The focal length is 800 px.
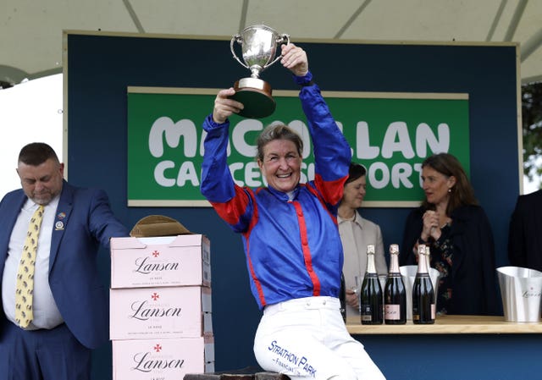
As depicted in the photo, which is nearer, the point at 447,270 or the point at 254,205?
the point at 254,205

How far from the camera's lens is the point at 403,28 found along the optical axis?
18.9ft

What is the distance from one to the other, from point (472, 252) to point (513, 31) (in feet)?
6.32

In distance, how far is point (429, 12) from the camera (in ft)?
18.5

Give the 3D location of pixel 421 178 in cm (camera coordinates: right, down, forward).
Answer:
(104, -8, 555)

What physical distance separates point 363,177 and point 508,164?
1.22m

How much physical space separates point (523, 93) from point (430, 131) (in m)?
5.67

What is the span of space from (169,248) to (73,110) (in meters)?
2.44

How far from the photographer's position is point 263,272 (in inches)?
117

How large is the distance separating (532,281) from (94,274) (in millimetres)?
2185

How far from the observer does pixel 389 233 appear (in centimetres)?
561

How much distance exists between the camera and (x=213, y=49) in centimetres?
557

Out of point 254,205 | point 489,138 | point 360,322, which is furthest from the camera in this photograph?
point 489,138

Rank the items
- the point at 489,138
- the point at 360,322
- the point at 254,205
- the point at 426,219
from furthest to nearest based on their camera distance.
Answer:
1. the point at 489,138
2. the point at 426,219
3. the point at 360,322
4. the point at 254,205

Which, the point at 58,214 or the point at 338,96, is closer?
the point at 58,214

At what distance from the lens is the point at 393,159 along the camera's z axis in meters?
5.59

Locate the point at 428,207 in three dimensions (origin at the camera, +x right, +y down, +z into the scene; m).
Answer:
(1.04, 0.12, 5.31)

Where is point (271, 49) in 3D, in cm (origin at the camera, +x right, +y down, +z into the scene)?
(0, -54, 309)

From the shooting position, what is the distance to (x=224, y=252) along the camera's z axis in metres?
5.45

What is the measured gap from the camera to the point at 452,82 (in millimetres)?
5734

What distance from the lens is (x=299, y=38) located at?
5676mm

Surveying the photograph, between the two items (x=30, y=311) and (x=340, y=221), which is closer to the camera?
(x=30, y=311)

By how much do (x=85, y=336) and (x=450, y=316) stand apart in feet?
6.25
